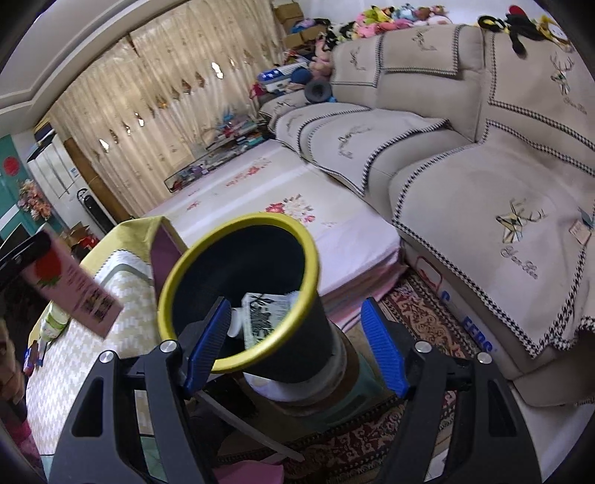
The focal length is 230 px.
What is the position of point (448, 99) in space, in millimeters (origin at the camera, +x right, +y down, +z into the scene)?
(708, -664, 723)

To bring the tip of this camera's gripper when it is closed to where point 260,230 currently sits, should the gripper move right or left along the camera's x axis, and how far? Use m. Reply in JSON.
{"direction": "left", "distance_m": 0.053}

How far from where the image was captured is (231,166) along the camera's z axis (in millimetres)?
2069

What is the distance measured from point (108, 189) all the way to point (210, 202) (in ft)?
5.888

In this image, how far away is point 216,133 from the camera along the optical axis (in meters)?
2.398

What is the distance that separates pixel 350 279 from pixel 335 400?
435mm

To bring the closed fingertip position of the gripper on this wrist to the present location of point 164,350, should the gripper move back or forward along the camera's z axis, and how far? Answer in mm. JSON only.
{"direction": "back", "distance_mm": 64}

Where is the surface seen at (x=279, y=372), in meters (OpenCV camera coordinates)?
(-0.023, 0.181, 0.286)

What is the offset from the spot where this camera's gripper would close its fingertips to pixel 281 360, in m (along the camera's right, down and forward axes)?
(-0.018, 0.104, 0.121)

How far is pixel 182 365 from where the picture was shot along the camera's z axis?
64 mm

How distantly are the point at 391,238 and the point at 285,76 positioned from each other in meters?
1.814

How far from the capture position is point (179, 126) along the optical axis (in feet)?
7.270

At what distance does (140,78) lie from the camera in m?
1.615

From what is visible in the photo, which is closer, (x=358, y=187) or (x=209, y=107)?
(x=358, y=187)

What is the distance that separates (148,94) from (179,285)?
2759 mm

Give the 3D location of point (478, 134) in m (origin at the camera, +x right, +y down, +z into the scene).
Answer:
(0.804, -0.480, 0.677)

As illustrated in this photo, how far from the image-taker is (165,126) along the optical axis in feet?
7.021

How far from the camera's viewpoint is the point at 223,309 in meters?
0.104

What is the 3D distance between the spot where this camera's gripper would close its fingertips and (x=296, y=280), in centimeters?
24.0

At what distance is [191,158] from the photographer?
2470mm

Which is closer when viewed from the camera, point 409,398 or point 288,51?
point 409,398

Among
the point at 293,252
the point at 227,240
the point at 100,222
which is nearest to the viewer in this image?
the point at 293,252

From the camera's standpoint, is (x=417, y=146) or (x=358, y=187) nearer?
(x=417, y=146)

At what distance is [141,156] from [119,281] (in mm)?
2705

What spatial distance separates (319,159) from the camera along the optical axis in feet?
3.767

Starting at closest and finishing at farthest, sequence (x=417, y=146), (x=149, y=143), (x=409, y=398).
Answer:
1. (x=409, y=398)
2. (x=417, y=146)
3. (x=149, y=143)

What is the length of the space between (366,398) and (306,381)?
1.005 ft
